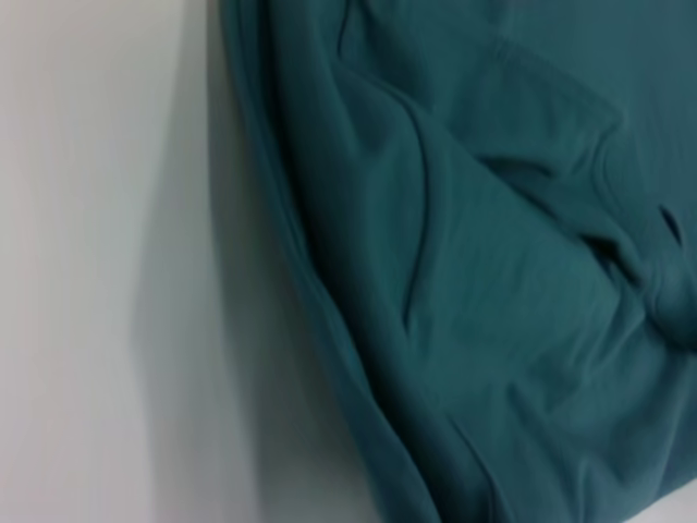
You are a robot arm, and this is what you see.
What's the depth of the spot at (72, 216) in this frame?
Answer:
17.3 centimeters.
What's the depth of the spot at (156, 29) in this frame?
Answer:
19.3 centimeters.
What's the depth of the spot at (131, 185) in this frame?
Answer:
18.5 centimeters.
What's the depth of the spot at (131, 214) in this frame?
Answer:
18.5 centimeters.
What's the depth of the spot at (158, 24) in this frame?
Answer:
19.4 centimeters.
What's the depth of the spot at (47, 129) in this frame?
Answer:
17.0 centimeters.
